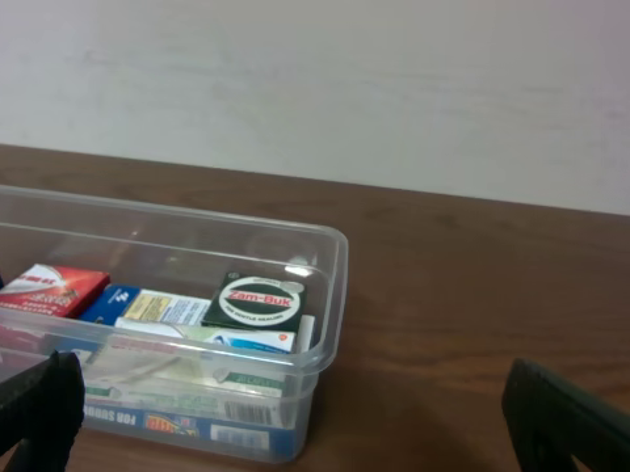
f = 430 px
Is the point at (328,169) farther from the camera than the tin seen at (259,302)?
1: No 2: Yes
2

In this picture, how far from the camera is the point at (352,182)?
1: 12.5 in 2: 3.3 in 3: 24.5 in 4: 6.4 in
3

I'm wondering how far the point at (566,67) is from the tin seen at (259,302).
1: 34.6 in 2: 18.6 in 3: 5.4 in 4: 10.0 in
2

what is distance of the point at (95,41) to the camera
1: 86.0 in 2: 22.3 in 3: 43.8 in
2

